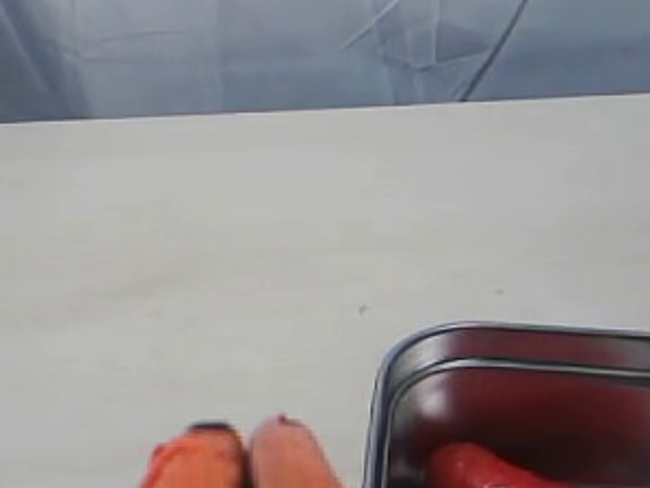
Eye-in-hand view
<question>Judging by depth only, is pixel (118, 142) nearer to the viewer than pixel (417, 57)? Answer yes or no.</question>
<answer>yes</answer>
<question>what is distance of pixel (232, 322) to the camera
Measure in meters. A rough figure will do.</question>
<answer>0.49</answer>
<question>Calculate the distance from pixel (575, 124) to pixel (232, 322). Measure in meters. A rough figure will do.</question>
<answer>0.30</answer>
<question>Pixel (592, 476): more than 0.98 meters from the lens or not? Answer yes or no.</question>
<answer>no</answer>
<question>Please verify whether the lens is less than 0.5 meters from pixel (575, 124). Answer yes or no.</question>
<answer>no</answer>
<question>distance camera pixel (360, 384)
Measure in meters. A rough figure will do.</question>
<answer>0.46</answer>
